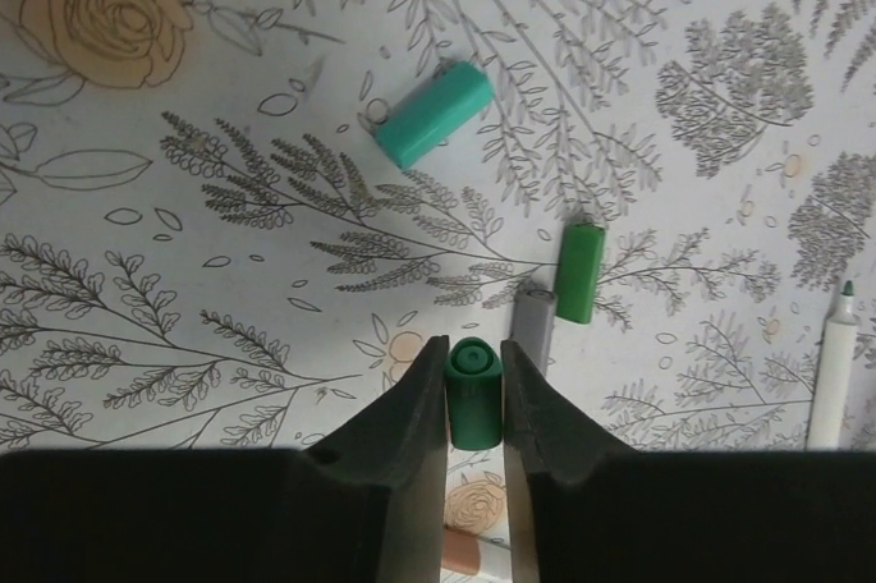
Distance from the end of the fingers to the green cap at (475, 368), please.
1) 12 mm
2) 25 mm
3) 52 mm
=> 2
